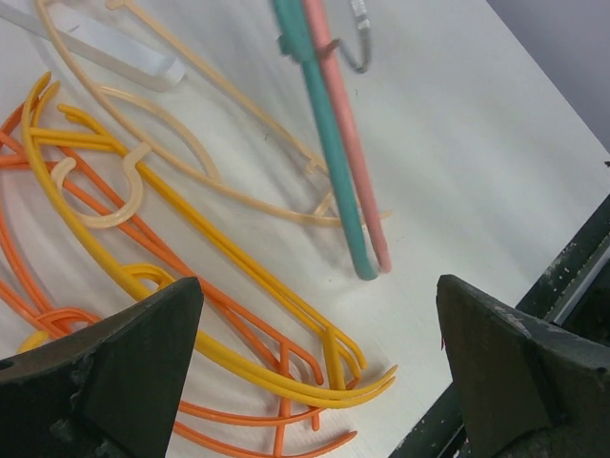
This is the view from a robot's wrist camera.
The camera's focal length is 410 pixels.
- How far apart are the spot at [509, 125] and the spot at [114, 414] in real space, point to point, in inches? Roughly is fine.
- around 24 in
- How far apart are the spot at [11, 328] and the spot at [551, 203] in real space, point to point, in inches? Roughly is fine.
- around 24 in
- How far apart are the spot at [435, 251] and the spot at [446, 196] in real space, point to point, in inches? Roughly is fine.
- around 3 in
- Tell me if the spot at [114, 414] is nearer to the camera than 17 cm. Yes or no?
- yes
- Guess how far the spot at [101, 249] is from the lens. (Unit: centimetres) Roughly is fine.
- around 29 cm
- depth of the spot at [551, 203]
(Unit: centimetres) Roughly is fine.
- around 55 cm
